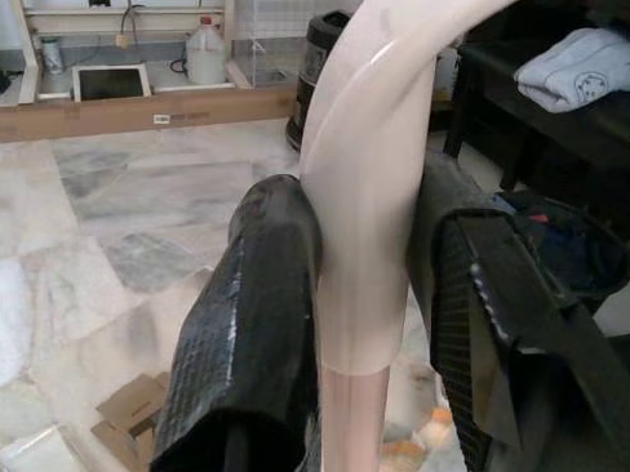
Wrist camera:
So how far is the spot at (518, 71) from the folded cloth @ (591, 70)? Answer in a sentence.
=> The real-world distance between the spot at (518, 71) and the folded cloth @ (591, 70) is approximately 170 millimeters.
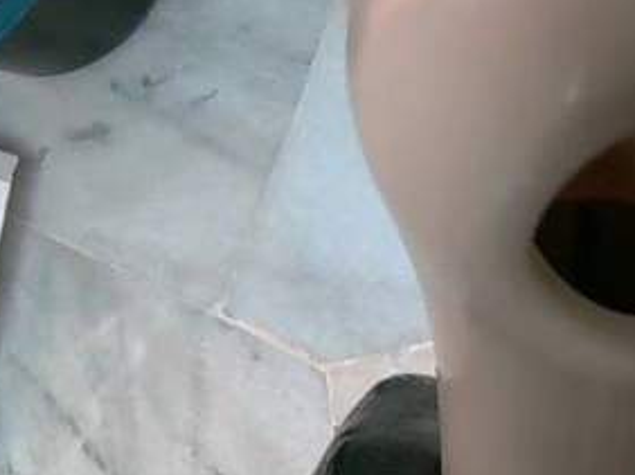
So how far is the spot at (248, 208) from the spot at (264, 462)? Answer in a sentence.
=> The real-world distance between the spot at (248, 208) and the spot at (264, 462) is approximately 209 millimeters.
